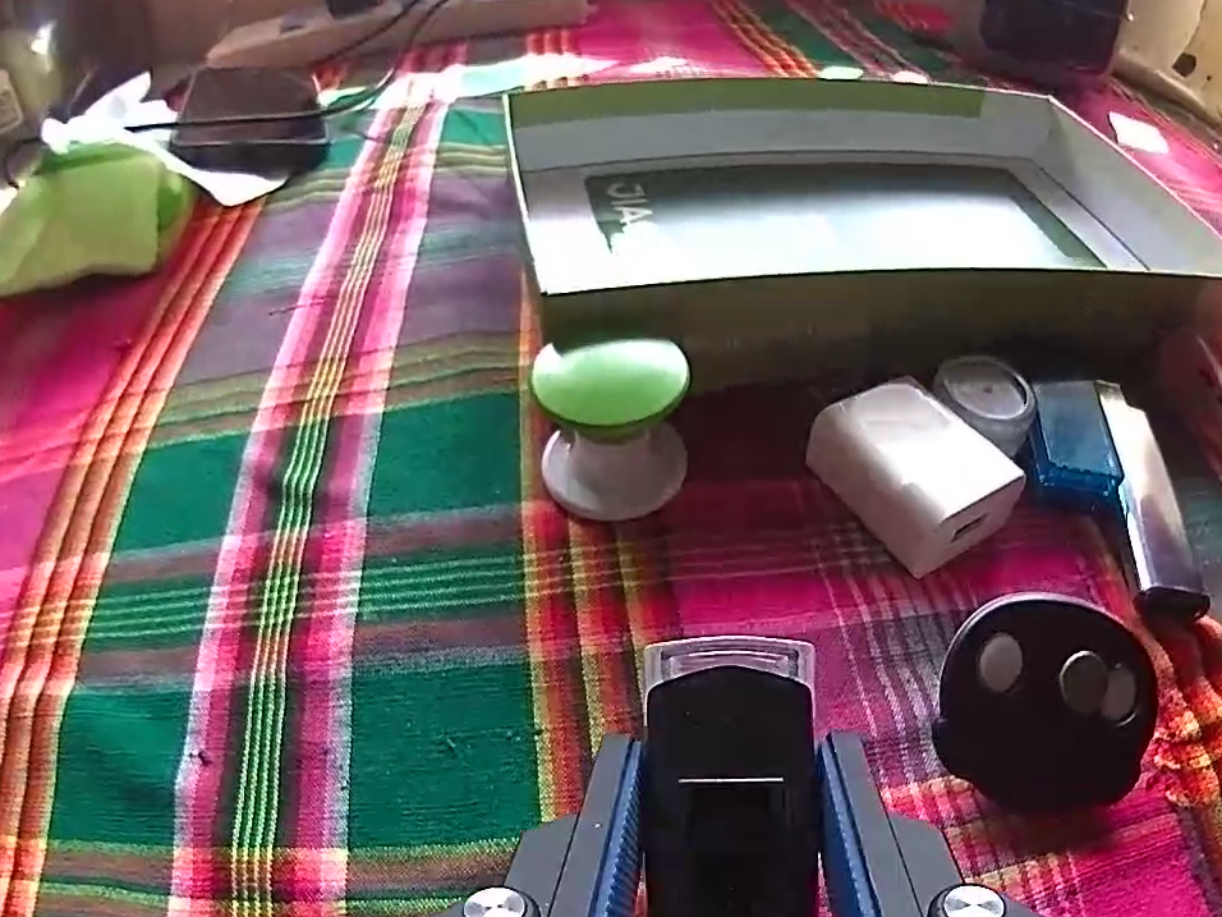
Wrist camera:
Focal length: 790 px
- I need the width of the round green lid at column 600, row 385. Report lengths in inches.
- 1.3 inches
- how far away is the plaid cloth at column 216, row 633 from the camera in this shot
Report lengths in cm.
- 14.9 centimeters
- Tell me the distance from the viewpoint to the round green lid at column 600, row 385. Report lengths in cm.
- 15.8 centimeters
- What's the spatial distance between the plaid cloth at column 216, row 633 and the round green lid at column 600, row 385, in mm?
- 102 millimeters
